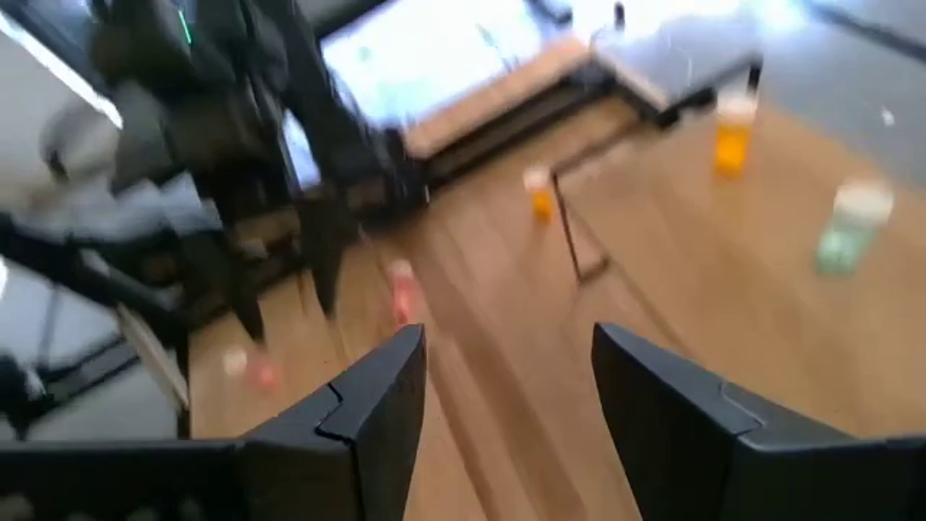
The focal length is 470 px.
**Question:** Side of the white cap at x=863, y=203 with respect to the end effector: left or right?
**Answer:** Right, I think.

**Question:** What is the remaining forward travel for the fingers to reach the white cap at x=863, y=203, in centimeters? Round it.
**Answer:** About 17 cm, forward only.

